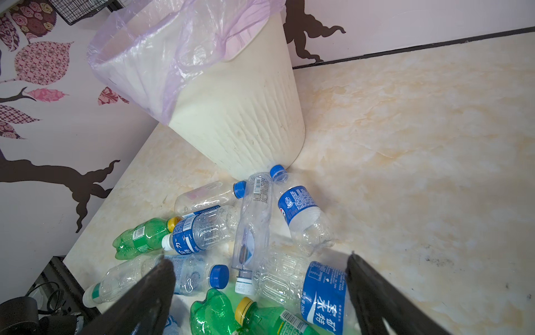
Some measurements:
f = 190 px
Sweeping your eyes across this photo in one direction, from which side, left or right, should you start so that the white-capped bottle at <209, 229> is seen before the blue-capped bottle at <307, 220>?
Left.
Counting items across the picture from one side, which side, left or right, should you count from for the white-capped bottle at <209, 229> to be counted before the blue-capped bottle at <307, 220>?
Left.
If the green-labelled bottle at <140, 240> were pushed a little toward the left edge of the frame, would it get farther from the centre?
Yes.
